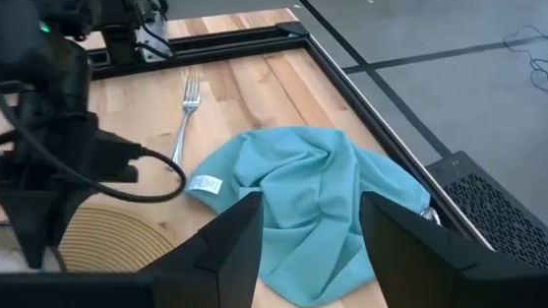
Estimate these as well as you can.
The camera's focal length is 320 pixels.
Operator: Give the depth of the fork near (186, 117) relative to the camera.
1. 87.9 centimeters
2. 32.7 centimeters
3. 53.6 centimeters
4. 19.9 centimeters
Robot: 3
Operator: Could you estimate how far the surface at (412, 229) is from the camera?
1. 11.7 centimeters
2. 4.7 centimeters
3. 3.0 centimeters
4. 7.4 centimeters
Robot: 4
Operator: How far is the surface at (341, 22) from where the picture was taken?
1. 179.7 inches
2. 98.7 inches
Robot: 2
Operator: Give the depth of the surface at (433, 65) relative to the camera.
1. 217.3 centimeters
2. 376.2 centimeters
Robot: 1
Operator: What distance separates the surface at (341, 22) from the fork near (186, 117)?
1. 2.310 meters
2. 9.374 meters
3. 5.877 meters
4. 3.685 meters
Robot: 1
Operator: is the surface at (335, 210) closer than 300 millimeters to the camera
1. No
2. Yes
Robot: 1
